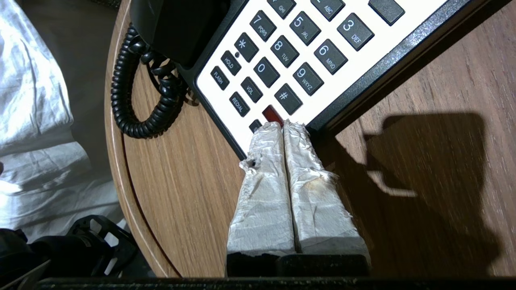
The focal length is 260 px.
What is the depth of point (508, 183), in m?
0.131
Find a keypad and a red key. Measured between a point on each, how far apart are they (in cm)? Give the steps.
Keypad: pixel (290, 60), depth ≈ 13.7 cm
Red key: pixel (271, 114), depth ≈ 14.9 cm
Offset across the image ≈ 2.9 cm
Depth offset = 14.9 - 13.7 = 1.2 cm
Straight-line distance = √(offset across the image² + depth offset²) = √(2.9² + 1.2²) = 3.1 cm
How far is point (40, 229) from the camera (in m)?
0.492
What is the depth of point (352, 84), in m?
0.122
